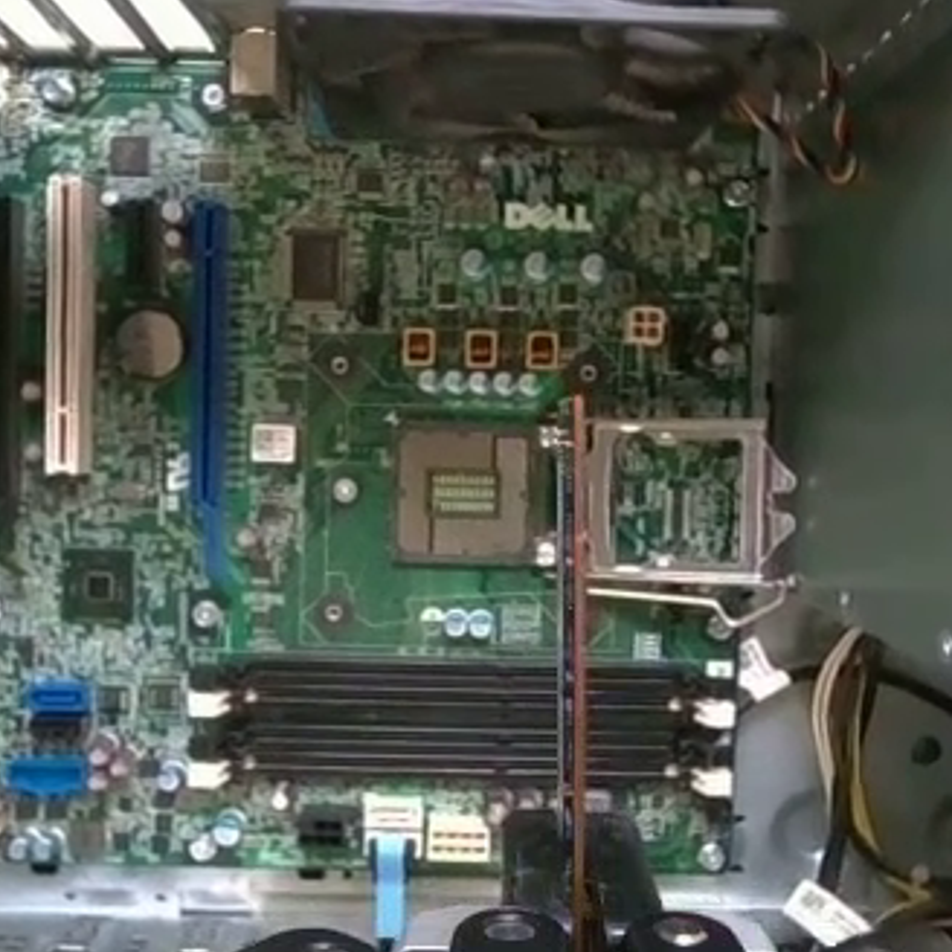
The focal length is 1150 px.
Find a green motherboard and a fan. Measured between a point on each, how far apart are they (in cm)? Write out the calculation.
Green motherboard: pixel (329, 338), depth ≈ 34.6 cm
Fan: pixel (550, 10), depth ≈ 20.2 cm
Offset across the image ≈ 7.0 cm
Depth offset = 34.6 - 20.2 = 14.4 cm
Distance = √(offset across the image² + depth offset²) = √(7.0² + 14.4²) = 16.0 cm
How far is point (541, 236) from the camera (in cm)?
34.6
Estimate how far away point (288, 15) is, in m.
0.20
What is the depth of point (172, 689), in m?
0.35
